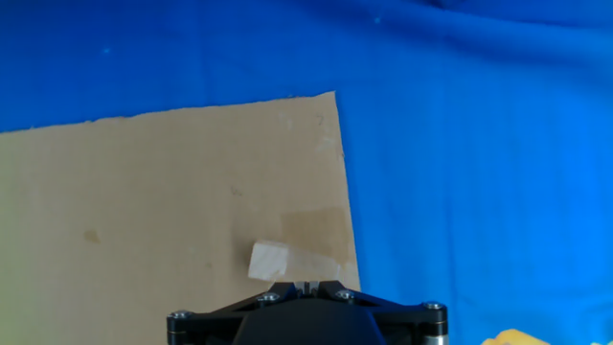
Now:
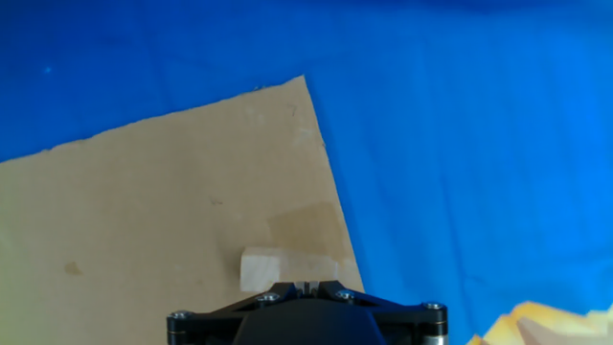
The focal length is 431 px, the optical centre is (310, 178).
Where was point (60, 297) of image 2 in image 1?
[74, 261]
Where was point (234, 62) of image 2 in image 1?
[273, 70]
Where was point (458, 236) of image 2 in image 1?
[454, 257]
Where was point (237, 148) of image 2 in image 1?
[263, 146]
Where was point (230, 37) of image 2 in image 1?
[273, 48]
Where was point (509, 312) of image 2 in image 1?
[494, 337]
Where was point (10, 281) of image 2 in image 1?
[28, 238]
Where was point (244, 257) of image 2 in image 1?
[256, 245]
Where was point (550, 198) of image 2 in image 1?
[541, 235]
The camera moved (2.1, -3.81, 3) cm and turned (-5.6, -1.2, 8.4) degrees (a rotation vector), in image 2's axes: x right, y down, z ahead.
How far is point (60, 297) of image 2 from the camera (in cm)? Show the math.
Same point in image 1: (74, 261)
Lens distortion: small
Without the rotation = (74, 261) rotated by (5.6, 1.2, -8.4) degrees = (101, 249)
Parallax in y = 249 - 297 = -48 px
Pixels from centre = 249 - 178 = 71 px
Depth = (focal length × move down - pixels from centre × move ahead) / parallax = (431 × (-3.81) - 71 × 3) / (-48) = (-1642.11 - 213) / (-48) = -1855.11 / (-48) = 38.6 cm
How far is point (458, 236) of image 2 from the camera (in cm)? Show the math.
Same point in image 1: (454, 257)
Lens distortion: small
Without the rotation = (454, 257) rotated by (5.6, 1.2, -8.4) degrees = (469, 192)
Parallax in y = 192 - 236 = -44 px
Pixels from centre = 192 - 178 = 14 px
Depth = (focal length × move down - pixels from centre × move ahead) / parallax = (431 × (-3.81) - 14 × 3) / (-44) = (-1642.11 - 42) / (-44) = -1684.11 / (-44) = 38.3 cm
